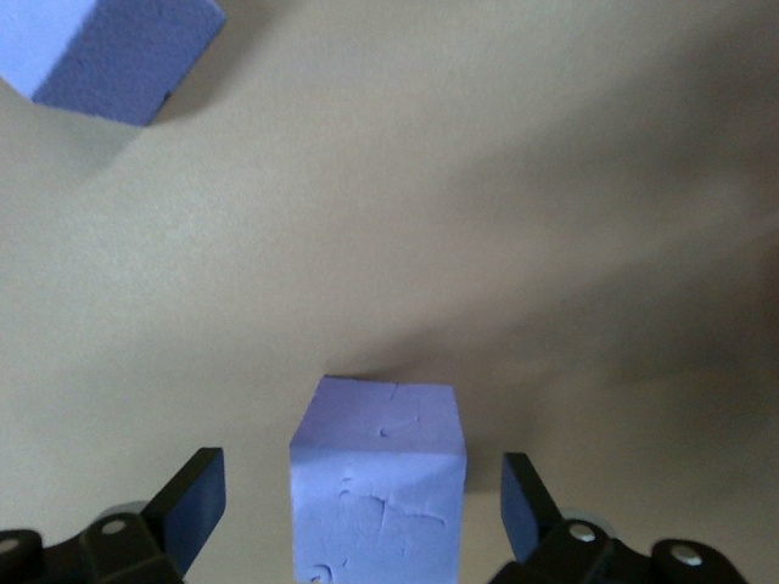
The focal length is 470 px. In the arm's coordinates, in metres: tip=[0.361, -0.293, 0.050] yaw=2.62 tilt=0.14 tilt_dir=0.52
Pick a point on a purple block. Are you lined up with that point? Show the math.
Purple block: at (381, 487)
Spot straight below the gripper: (363, 475)
Offset right in the image: about 0.006 m
Offset up in the image: about -0.005 m
Image right, in the arm's axes = (cos(yaw), sin(yaw)) = (cos(2.62), sin(2.62)) = (-0.867, 0.498)
Image up, in the arm's axes = (-sin(yaw), cos(yaw)) = (-0.498, -0.867)
Move = offset right * image right + offset up * image up = 0.006 * (-0.867, 0.498) + (-0.005) * (-0.498, -0.867) = (-0.003, 0.007) m
Target = tip + move = (0.361, -0.293) + (-0.003, 0.007) = (0.358, -0.286) m
Length of the move = sqrt((-0.003)^2 + 0.007^2) = 0.008 m
Lined up (within 0.02 m)? 0.008 < 0.02, so yes
